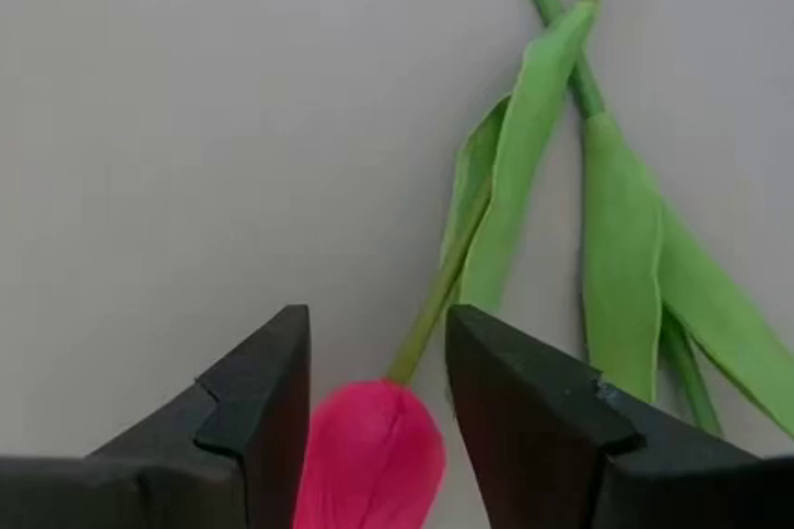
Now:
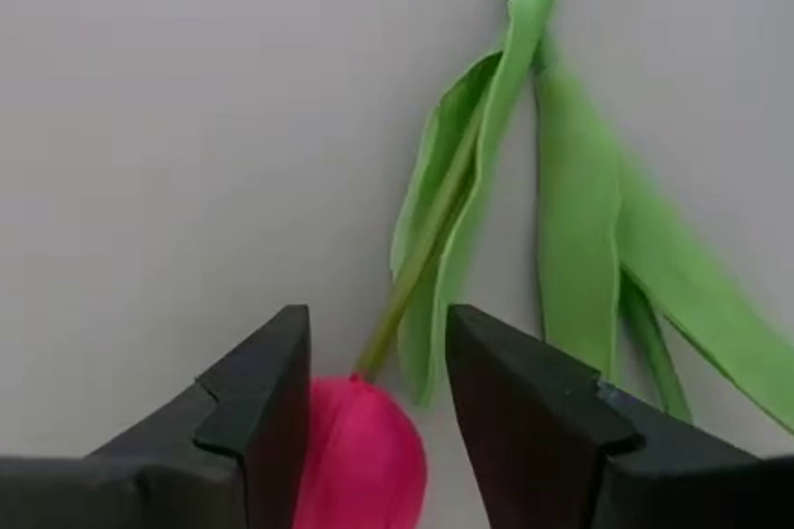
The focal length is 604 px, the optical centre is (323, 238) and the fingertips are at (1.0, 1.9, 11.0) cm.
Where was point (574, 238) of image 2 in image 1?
[618, 275]
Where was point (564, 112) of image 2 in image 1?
[607, 156]
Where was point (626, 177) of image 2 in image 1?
[665, 222]
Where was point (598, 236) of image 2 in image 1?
[639, 273]
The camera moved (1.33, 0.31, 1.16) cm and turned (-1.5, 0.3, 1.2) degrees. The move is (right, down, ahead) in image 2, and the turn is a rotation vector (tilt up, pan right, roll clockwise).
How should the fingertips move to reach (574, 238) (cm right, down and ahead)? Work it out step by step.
In image 1: (618, 275)
Lens distortion: small
Corrected for the turn = (618, 275) rotated by (1.5, -0.3, -1.2) degrees = (614, 253)
Parallax in x = 614 - 574 = 40 px
Pixels from centre = 614 - 323 = 291 px
Depth = (focal length × move right - pixels from centre × move ahead) / parallax = (604 × 1.33 - 291 × 1.16) / 40 = (803.32 - 337.56) / 40 = 465.76 / 40 = 11.6 cm
Right of the camera = (x - centre x) × depth / focal length = (574 - 323) × 11.6 / 604 = 4.8 cm
Down from the camera = (y - centre y) × depth / focal length = (238 - 238) × 11.6 / 604 = 0.0 cm
Offset = (right, down, depth) - fingertips = (4.8, 0.0, 11.6) - (1.0, 1.9, 11.0) = (3.8, -1.9, 0.6) cm
Is that point where the fingertips would close? maybe
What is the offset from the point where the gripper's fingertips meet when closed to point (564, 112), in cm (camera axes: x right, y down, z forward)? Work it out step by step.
In image 1: (607, 156)
Lens distortion: small
Corrected for the turn = (607, 156) rotated by (1.5, -0.3, -1.2) degrees = (602, 134)
Parallax in x = 602 - 564 = 38 px
Pixels from centre = 602 - 323 = 279 px
Depth = (focal length × move right - pixels from centre × move ahead) / parallax = (604 × 1.33 - 279 × 1.16) / 38 = (803.32 - 323.64) / 38 = 479.68 / 38 = 12.6 cm
Right of the camera = (x - centre x) × depth / focal length = (564 - 323) × 12.6 / 604 = 5.0 cm
Down from the camera = (y - centre y) × depth / focal length = (112 - 238) × 12.6 / 604 = -2.6 cm
Offset = (right, down, depth) - fingertips = (5.0, -2.6, 12.6) - (1.0, 1.9, 11.0) = (4.0, -4.5, 1.6) cm
Is that point where the fingertips would close? no
